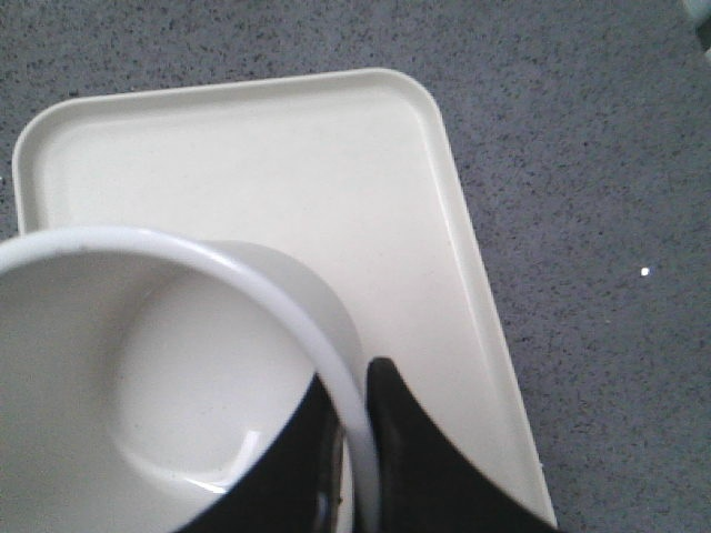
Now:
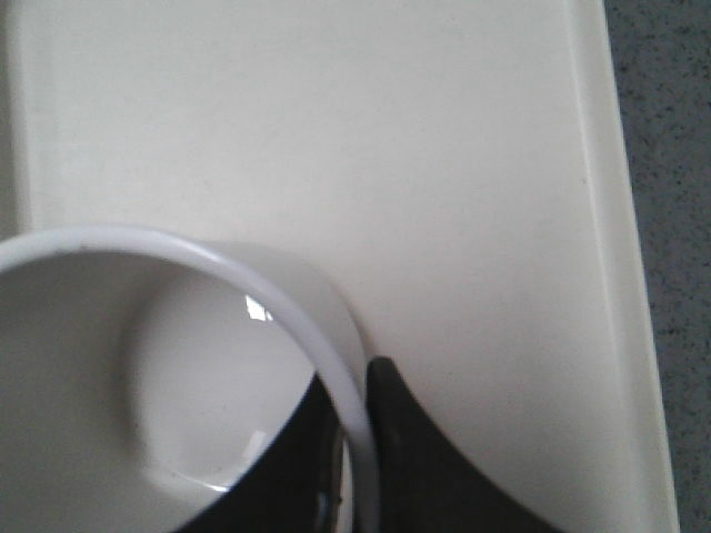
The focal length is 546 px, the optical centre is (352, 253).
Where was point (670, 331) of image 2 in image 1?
[523, 339]
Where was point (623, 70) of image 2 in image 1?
[467, 167]
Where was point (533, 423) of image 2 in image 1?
[437, 415]
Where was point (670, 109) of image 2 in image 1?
[502, 190]
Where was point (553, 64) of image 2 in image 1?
[419, 168]
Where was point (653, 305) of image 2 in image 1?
[509, 323]
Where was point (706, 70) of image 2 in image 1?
[522, 162]
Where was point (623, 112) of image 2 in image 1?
[471, 195]
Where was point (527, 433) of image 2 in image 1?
hidden
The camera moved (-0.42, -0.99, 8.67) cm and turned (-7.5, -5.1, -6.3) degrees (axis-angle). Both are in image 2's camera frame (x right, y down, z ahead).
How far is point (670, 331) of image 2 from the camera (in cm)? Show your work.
Match in image 1: (523, 339)
Lens distortion: small
Without the rotation = (523, 339) rotated by (7.5, 5.1, 6.3) degrees = (568, 290)
Disparity in x = 568 - 670 = -102 px
Pixels from centre = 568 - 352 = 216 px
Depth = (focal length * move right - pixels from centre * move ahead) / disparity = (546 * (-0.42) - 216 * 8.67) / (-102) = (-229.32 - 1872.72) / (-102) = -2102.04 / (-102) = 20.6 cm
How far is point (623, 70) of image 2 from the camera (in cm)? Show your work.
Match in image 1: (467, 167)
Lens distortion: small
Without the rotation = (467, 167) rotated by (7.5, 5.1, 6.3) degrees = (536, 106)
Disparity in x = 536 - 623 = -87 px
Pixels from centre = 536 - 352 = 184 px
Depth = (focal length * move right - pixels from centre * move ahead) / disparity = (546 * (-0.42) - 184 * 8.67) / (-87) = (-229.32 - 1595.28) / (-87) = -1824.6 / (-87) = 21.0 cm
